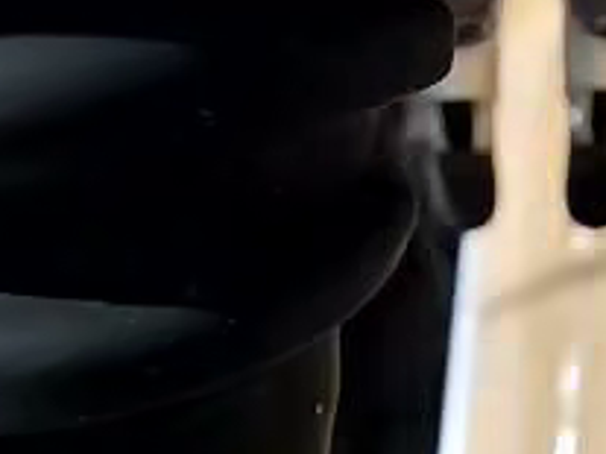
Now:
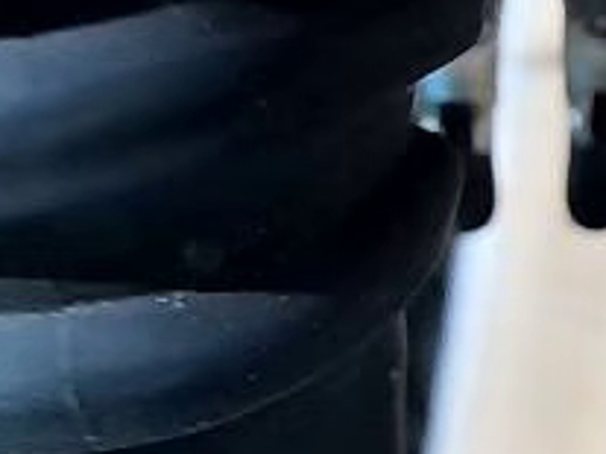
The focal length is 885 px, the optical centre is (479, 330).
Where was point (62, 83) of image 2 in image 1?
on the gripper
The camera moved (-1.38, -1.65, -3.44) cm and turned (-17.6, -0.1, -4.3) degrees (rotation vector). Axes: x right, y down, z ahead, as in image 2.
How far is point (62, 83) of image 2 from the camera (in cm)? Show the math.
Match in image 1: it moves with the camera, so can't triangulate
Depth ~ 5.7 cm
